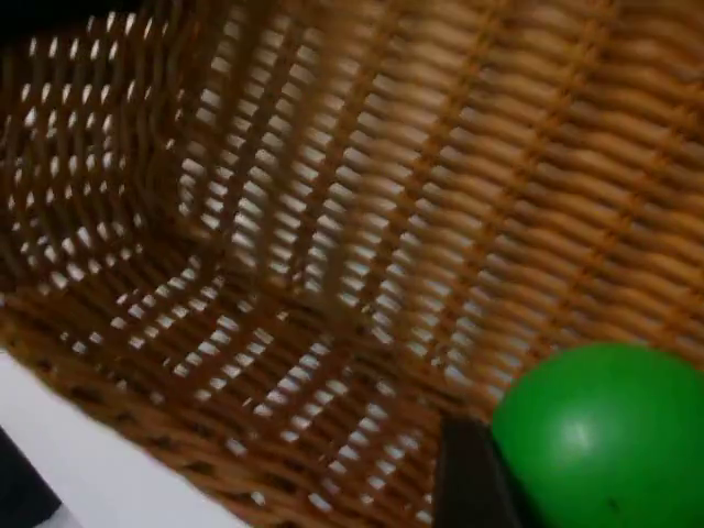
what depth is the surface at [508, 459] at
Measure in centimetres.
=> 12.3 centimetres
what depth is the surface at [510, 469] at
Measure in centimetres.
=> 12.0 centimetres
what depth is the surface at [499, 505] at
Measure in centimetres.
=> 8.8 centimetres
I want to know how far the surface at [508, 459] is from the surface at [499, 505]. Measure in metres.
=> 0.036 metres
